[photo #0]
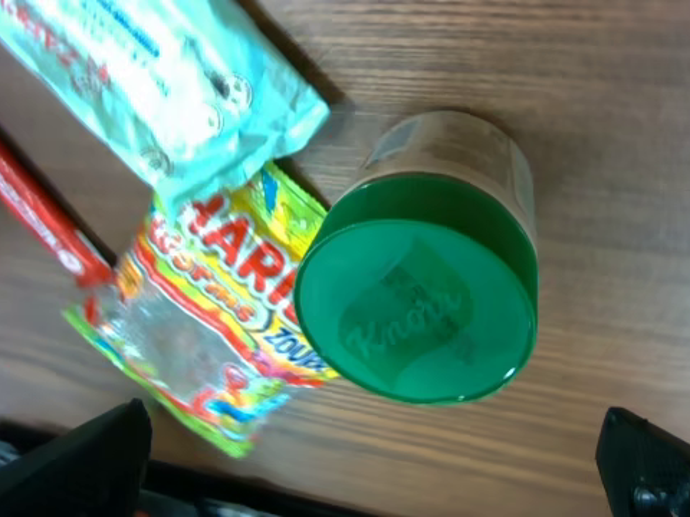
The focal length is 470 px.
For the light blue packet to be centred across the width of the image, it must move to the right.
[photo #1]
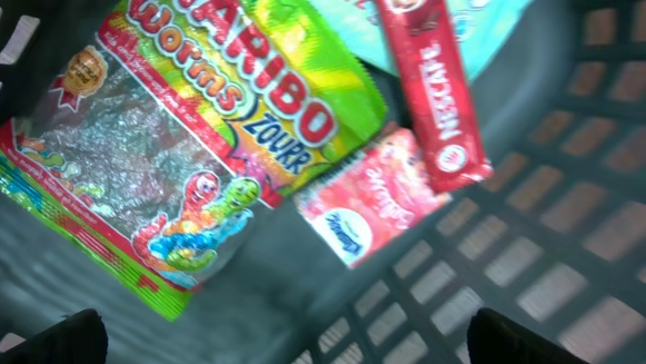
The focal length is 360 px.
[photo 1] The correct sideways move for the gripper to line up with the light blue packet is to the right.
